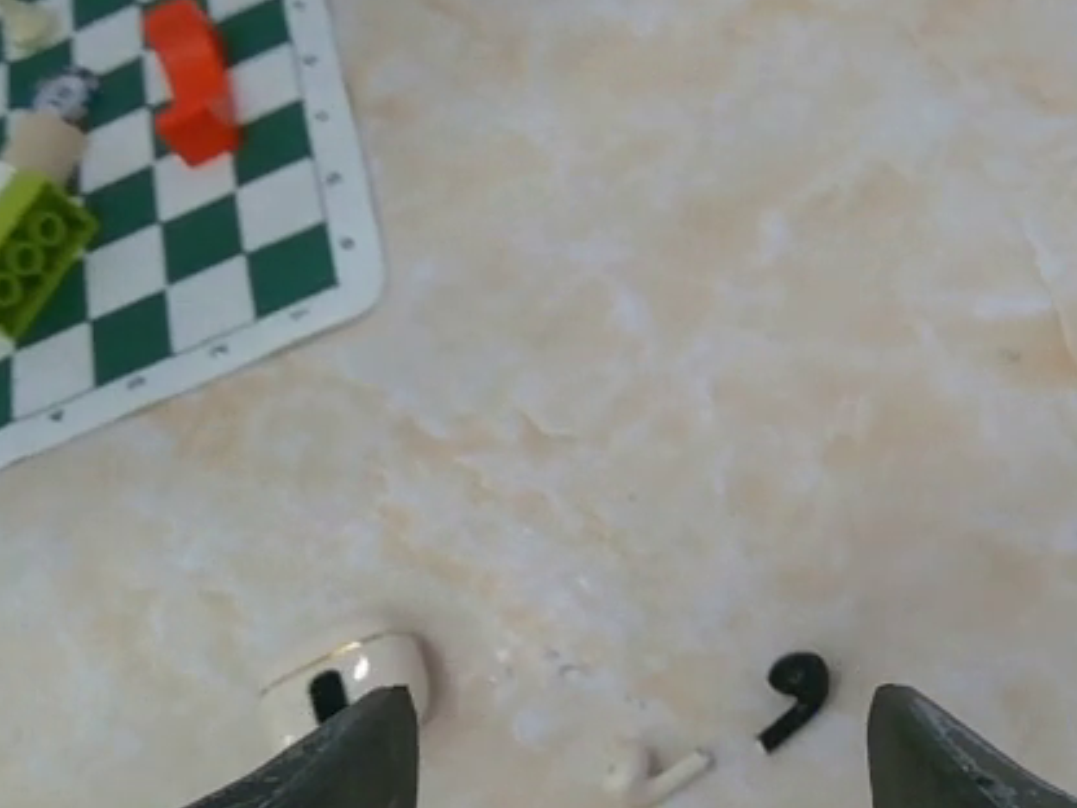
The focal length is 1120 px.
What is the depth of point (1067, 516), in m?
0.334
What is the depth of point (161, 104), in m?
0.510
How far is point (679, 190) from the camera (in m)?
0.418
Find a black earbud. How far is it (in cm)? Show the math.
Pixel: (790, 684)
Opposite edges: (791, 737), (802, 652)
Size in pixels = sqrt((802 - 791)**2 + (737 - 652)**2) = 86 px
Physical size ~ 2.5 cm
Depth = focal length * physical size / size in pixels = 1120 * 2.5 / 86 = 32.6 cm
